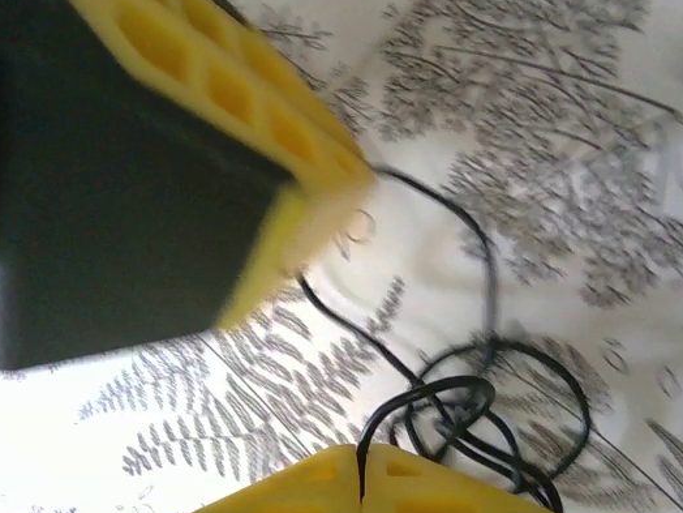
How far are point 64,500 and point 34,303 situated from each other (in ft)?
0.39

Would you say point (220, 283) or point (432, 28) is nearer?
point (220, 283)

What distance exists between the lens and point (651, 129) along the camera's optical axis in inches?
3.84

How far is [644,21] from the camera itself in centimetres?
9.8

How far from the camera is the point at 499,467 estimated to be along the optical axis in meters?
0.11

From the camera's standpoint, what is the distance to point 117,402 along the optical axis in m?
0.15

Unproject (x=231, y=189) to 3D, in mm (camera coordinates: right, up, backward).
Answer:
(-14, 8, -65)

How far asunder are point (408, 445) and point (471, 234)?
0.05 metres

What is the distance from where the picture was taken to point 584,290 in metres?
0.10

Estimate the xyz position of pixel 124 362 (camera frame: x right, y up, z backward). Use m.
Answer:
(-0.062, -0.030, -0.146)

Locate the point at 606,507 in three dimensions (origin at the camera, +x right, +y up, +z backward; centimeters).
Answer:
(5.5, -5.2, -10.2)

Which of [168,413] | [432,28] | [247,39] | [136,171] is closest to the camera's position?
[136,171]

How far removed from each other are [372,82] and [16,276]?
0.08m

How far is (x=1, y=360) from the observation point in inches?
3.12

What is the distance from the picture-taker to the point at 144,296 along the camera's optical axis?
76 millimetres

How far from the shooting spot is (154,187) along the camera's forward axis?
0.06 meters

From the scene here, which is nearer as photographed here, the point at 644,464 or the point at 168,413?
the point at 644,464

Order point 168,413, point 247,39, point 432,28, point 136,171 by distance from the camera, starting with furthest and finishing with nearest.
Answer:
point 168,413 > point 432,28 > point 247,39 > point 136,171

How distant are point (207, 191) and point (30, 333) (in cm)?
3.7

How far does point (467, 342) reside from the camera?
11.1 cm

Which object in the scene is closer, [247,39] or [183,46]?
[183,46]
